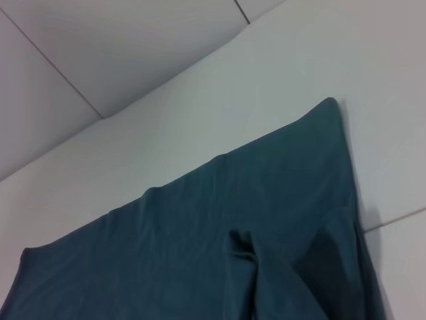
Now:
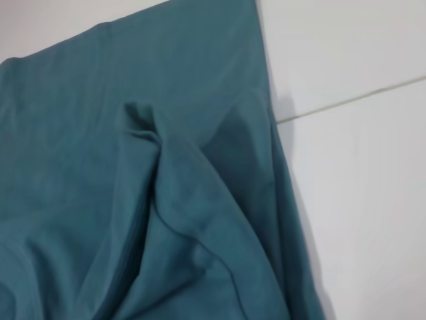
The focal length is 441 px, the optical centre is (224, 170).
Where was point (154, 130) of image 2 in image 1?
[252, 251]
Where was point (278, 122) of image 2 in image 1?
[365, 231]
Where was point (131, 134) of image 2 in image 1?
[234, 255]
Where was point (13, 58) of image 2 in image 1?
[153, 188]
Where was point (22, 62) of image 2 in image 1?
[159, 191]
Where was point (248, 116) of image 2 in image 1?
[336, 231]
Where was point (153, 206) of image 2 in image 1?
[253, 317]
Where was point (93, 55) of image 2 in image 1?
[212, 182]
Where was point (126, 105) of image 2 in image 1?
[230, 232]
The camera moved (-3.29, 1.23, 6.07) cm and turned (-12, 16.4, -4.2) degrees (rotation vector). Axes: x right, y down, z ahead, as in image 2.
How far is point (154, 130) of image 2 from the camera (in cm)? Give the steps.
Same point in image 1: (252, 251)
Lens distortion: small
Corrected for the turn = (252, 251) rotated by (12, -16.4, 4.2) degrees = (122, 155)
Disparity in x = 122 − 154 = -32 px
Pixels from centre = 122 − 224 = -102 px
Depth = (focal length × move right − pixels from centre × move ahead) ÷ disparity = (441 × (-3.29) − (-102) × 6.07) ÷ (-32) = (-1450.89 − (-619.14)) ÷ (-32) = -831.75 ÷ (-32) = 26.0 cm
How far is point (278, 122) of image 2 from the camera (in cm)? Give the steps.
Same point in image 1: (365, 231)
Lens distortion: small
Corrected for the turn = (365, 231) rotated by (12, -16.4, 4.2) degrees = (232, 142)
Disparity in x = 232 − 278 = -46 px
Pixels from centre = 232 − 224 = 8 px
Depth = (focal length × move right − pixels from centre × move ahead) ÷ disparity = (441 × (-3.29) − 8 × 6.07) ÷ (-46) = (-1450.89 − 48.56) ÷ (-46) = -1499.45 ÷ (-46) = 32.6 cm
